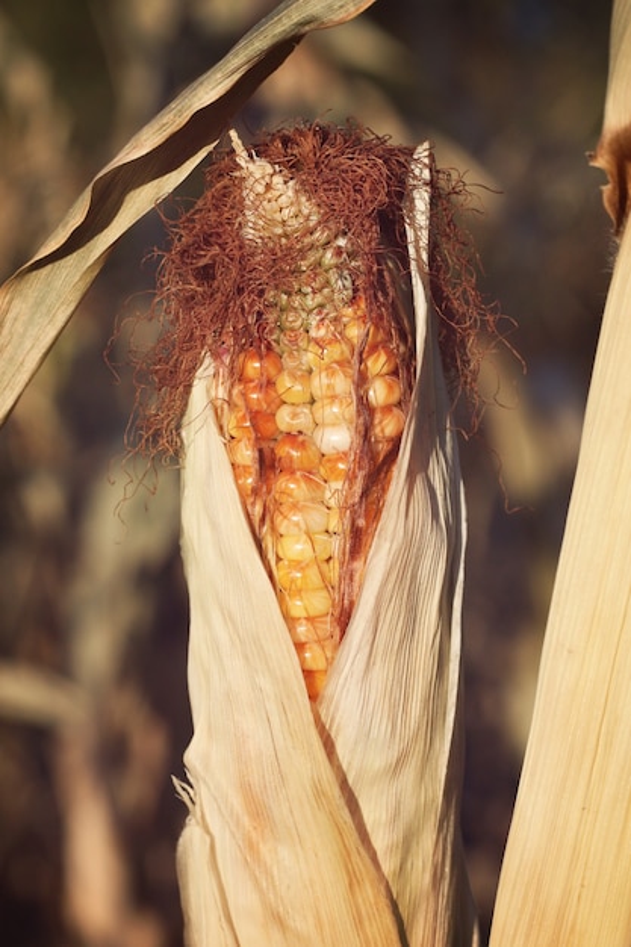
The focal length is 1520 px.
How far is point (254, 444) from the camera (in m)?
0.33
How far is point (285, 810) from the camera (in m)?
0.33
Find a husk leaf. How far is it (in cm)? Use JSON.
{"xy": [373, 714], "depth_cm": 32.7}
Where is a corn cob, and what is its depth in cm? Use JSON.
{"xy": [310, 412], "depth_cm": 32.9}
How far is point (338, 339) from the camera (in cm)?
32.5
